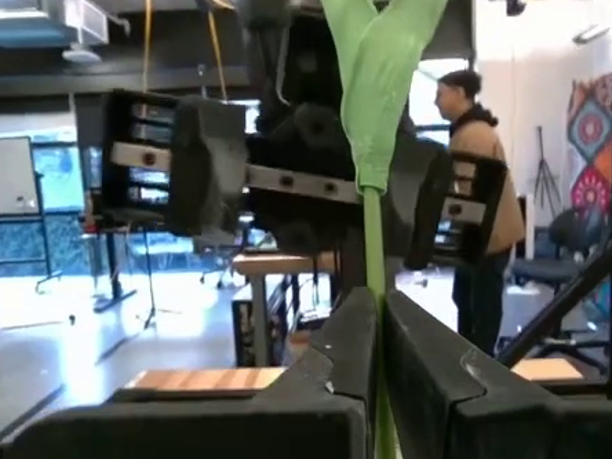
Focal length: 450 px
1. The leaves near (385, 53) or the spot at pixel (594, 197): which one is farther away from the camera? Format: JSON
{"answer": "spot at pixel (594, 197)"}
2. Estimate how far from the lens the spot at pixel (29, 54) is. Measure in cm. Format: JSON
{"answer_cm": 472.4}
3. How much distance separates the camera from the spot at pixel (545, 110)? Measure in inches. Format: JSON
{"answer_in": 170.4}
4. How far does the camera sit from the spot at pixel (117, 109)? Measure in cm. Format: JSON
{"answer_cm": 19.5}
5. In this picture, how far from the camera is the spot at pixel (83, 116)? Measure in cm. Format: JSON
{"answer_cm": 482.7}
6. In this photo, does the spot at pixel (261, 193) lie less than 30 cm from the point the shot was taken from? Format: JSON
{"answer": true}
